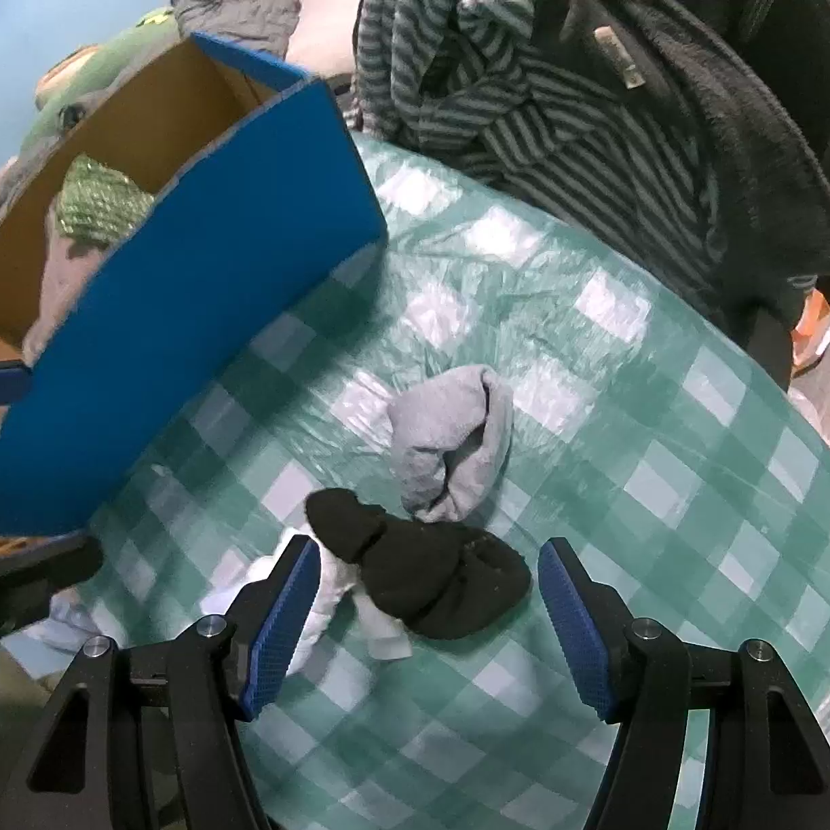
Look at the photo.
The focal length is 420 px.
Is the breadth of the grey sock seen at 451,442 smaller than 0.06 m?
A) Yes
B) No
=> A) Yes
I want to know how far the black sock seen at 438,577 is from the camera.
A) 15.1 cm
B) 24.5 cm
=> A) 15.1 cm
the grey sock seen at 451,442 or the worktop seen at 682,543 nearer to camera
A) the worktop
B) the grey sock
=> B) the grey sock
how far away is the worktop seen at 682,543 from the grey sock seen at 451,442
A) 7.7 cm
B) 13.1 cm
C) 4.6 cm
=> B) 13.1 cm
